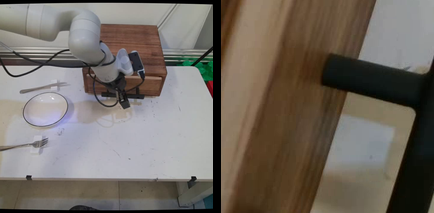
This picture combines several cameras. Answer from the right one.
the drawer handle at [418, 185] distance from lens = 7.6 inches
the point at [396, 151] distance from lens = 10.5 inches
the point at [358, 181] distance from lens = 10.5 inches
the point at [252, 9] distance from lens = 6.1 inches
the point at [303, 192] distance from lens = 9.3 inches
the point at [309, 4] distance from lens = 6.9 inches
